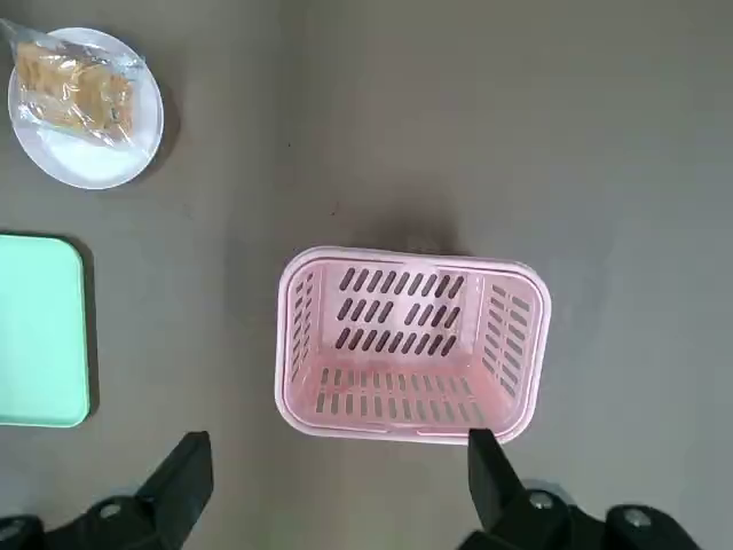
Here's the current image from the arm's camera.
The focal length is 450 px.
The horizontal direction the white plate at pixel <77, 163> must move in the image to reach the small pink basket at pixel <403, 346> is right.
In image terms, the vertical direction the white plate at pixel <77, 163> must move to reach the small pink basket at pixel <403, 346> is down.
